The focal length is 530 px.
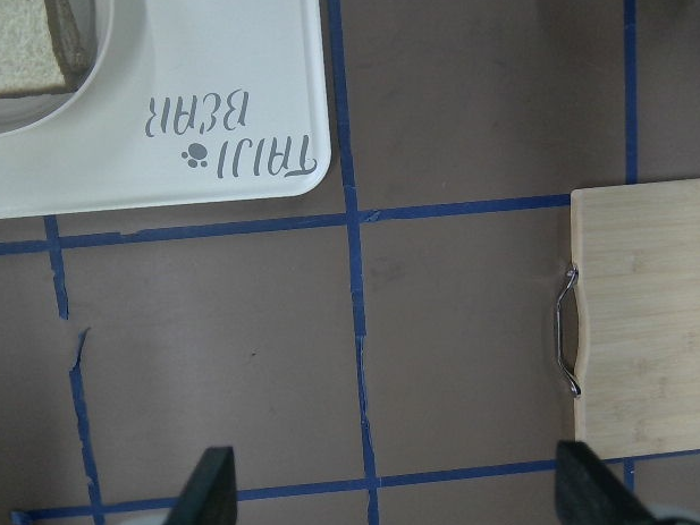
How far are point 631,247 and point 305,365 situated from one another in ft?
0.953

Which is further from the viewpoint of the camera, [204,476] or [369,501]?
[369,501]

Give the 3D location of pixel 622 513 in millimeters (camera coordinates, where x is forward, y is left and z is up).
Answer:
(109, -57, -53)

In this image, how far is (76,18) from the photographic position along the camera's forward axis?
40.1cm

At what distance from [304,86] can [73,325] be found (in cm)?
27.5

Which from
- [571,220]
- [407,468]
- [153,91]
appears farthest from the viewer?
[407,468]

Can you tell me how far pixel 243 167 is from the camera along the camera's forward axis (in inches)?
16.79

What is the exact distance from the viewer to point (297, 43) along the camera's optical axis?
414 mm

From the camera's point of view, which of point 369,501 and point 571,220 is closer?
point 571,220

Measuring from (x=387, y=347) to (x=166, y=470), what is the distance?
0.727ft

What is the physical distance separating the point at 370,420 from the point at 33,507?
1.008 feet

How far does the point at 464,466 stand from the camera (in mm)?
474

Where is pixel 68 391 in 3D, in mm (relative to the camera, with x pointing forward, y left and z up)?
(448, 239, -110)

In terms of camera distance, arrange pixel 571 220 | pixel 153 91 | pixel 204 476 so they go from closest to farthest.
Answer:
1. pixel 204 476
2. pixel 153 91
3. pixel 571 220

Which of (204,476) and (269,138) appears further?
(269,138)

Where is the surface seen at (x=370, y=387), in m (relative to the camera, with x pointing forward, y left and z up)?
(0.460, -0.018, -0.109)

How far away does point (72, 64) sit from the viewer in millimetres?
388

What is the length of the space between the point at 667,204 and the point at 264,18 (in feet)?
1.175

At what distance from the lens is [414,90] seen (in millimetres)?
425

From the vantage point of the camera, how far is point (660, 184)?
43.2 cm

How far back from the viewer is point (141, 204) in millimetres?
419

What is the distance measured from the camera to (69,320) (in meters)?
0.440

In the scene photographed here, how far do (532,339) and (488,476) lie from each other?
133mm
